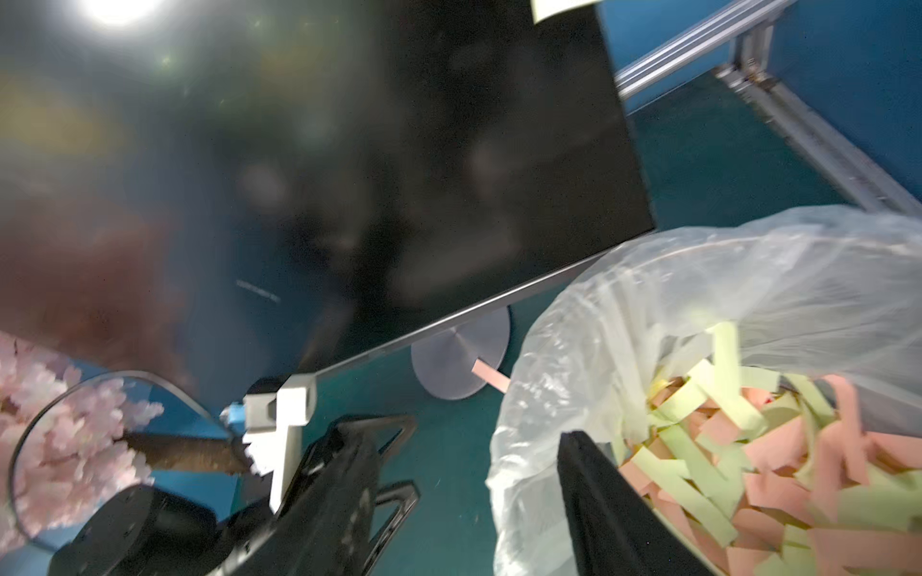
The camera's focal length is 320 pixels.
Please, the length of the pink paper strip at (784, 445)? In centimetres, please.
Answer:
4.4
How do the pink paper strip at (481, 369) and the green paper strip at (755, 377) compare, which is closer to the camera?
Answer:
green paper strip
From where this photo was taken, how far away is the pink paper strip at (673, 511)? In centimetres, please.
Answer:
26.2
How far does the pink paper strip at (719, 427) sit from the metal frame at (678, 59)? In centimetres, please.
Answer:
46.7
